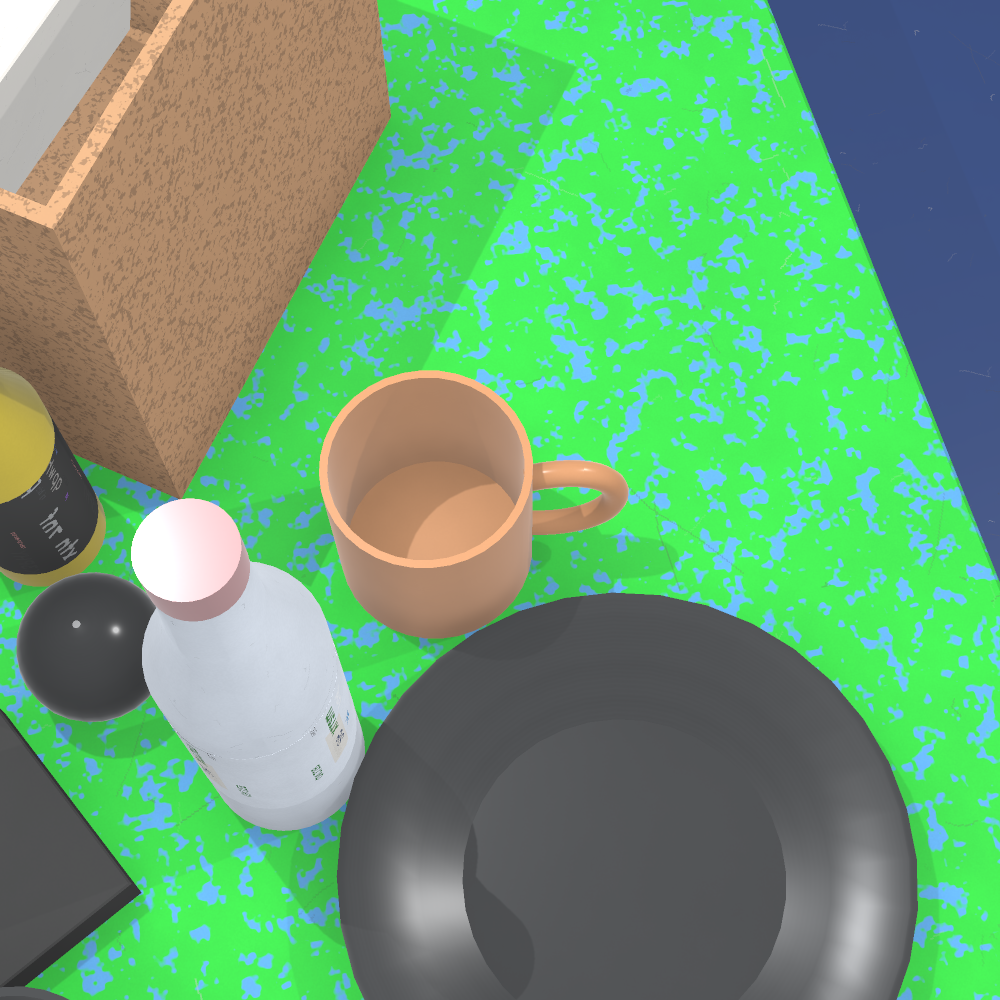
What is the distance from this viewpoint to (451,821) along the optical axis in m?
0.70

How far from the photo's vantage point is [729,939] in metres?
0.69

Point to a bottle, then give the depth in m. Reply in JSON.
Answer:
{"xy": [245, 670], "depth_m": 0.555}

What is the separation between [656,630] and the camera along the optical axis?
71.7 cm

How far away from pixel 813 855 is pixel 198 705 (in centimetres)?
25.5

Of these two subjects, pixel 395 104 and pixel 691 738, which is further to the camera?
pixel 395 104

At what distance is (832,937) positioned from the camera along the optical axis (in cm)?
68.0

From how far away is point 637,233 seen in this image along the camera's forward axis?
2.631ft

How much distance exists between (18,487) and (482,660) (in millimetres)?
185

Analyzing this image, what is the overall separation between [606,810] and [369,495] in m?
0.16

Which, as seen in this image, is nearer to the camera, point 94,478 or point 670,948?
point 670,948

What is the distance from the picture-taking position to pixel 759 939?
688 mm

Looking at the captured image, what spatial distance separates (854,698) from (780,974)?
0.367 feet

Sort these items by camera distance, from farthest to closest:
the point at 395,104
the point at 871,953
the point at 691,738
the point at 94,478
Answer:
the point at 395,104 > the point at 94,478 > the point at 691,738 > the point at 871,953

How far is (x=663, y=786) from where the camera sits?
2.326ft

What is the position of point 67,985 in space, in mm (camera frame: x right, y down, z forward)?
(-160, 180, 689)

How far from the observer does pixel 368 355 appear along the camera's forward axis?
0.78 meters

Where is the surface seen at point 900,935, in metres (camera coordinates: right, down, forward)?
(0.144, 0.157, 0.670)
